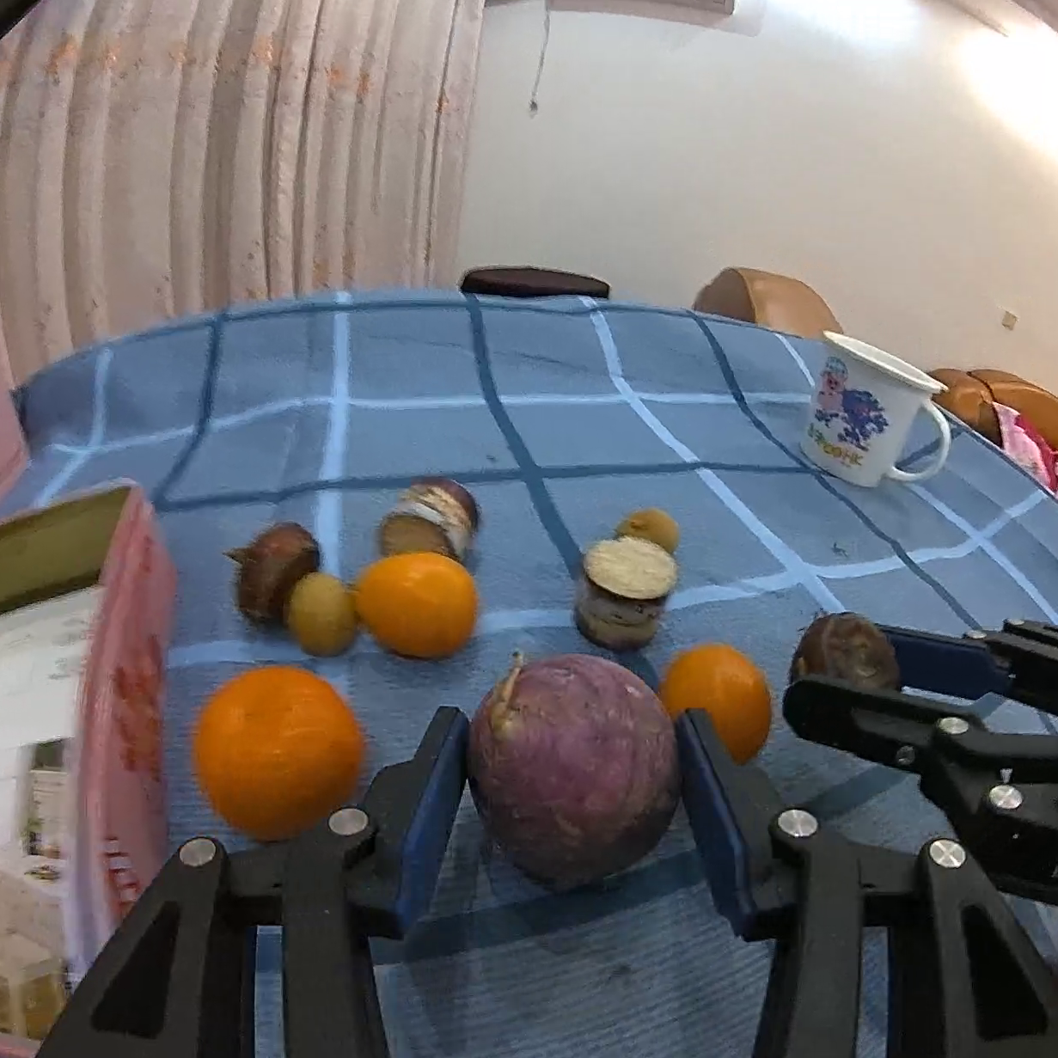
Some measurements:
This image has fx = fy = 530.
If a robot misplaced the round purple fruit @ (x=573, y=770) onto the white printed mug's location, which direction in the image fixes it, left or right? Format: JSON
Answer: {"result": "left"}
From the camera's viewpoint, would 'go right of the white printed mug' be a good hint for finding the round purple fruit @ (x=573, y=770)? Format: JSON
Answer: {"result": "no"}
If an ultrasonic sensor beside the lens pinged both, which echo would return first: the white printed mug or the round purple fruit @ (x=573, y=770)? Format: JSON
Answer: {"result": "the round purple fruit"}
After mirroring the image top-to-bottom, which would appear higher, the round purple fruit @ (x=573, y=770) or the white printed mug? Format: JSON
Answer: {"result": "the round purple fruit"}
